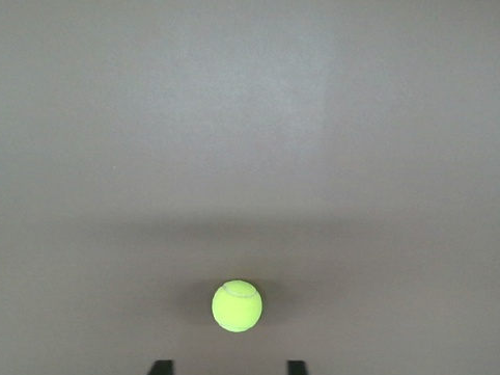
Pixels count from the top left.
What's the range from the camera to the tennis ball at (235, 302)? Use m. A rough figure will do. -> 0.47 metres
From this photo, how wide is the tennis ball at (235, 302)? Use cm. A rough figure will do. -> 6 centimetres
